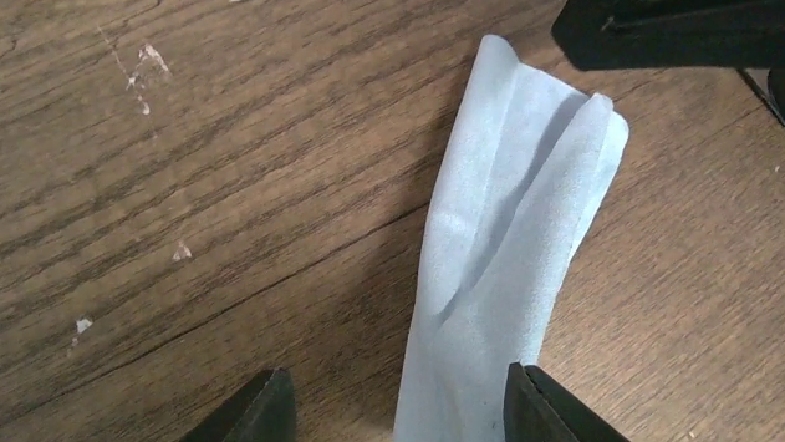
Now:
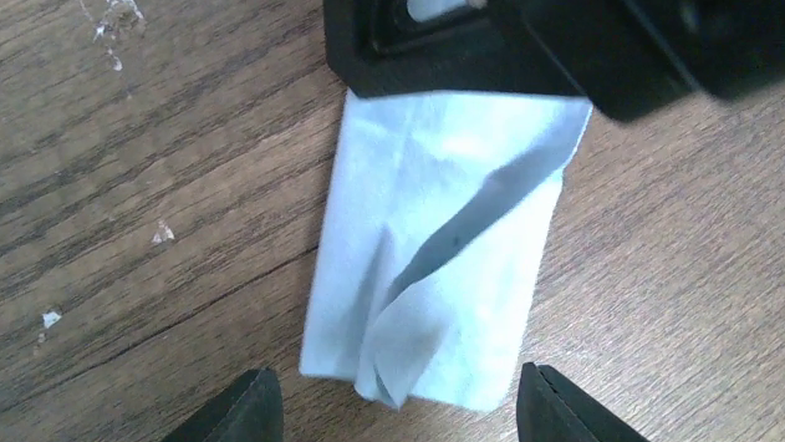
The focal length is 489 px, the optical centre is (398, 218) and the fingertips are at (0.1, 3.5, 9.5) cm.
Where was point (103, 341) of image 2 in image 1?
[128, 345]
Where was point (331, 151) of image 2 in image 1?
[326, 183]
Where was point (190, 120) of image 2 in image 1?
[207, 156]
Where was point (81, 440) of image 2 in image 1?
[107, 431]
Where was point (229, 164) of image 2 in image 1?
[240, 193]
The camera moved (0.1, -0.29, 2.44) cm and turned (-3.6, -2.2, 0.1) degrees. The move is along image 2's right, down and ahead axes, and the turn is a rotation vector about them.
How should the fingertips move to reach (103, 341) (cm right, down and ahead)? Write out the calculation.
Same point in image 1: (128, 345)
Lens distortion: small
Corrected for the turn = (128, 345) rotated by (3.6, 2.2, -0.1) degrees = (156, 311)
Disparity in x = 156 - 103 = 53 px
Pixels from centre = 156 - 398 = -242 px
Depth = (focal length * move right - pixels from centre * move ahead) / disparity = (489 * 0.1 - (-242) * 2.44) / 53 = (48.9 - (-590.48)) / 53 = 639.38 / 53 = 12.1 cm
Right of the camera = (x - centre x) * depth / focal length = (103 - 398) * 12.1 / 489 = -7.3 cm
Down from the camera = (y - centre y) * depth / focal length = (341 - 218) * 12.1 / 489 = 3.0 cm
From the fingertips = (right, down, depth) - fingertips = (-7.3, 3.0, 12.1) - (0.1, 3.5, 9.5) = (-7.4, -0.5, 2.6) cm
Is that point where the fingertips would close? no
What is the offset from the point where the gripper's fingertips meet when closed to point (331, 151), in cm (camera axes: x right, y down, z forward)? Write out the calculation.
Same point in image 1: (326, 183)
Lens distortion: small
Corrected for the turn = (326, 183) rotated by (3.6, 2.2, -0.1) degrees = (345, 152)
Disparity in x = 345 - 331 = 14 px
Pixels from centre = 345 - 398 = -53 px
Depth = (focal length * move right - pixels from centre * move ahead) / disparity = (489 * 0.1 - (-53) * 2.44) / 14 = (48.9 - (-129.32)) / 14 = 178.22 / 14 = 12.7 cm
Right of the camera = (x - centre x) * depth / focal length = (331 - 398) * 12.7 / 489 = -1.7 cm
Down from the camera = (y - centre y) * depth / focal length = (151 - 218) * 12.7 / 489 = -1.7 cm
From the fingertips = (right, down, depth) - fingertips = (-1.7, -1.7, 12.7) - (0.1, 3.5, 9.5) = (-1.8, -5.2, 3.2) cm
Is that point where the fingertips would close? no
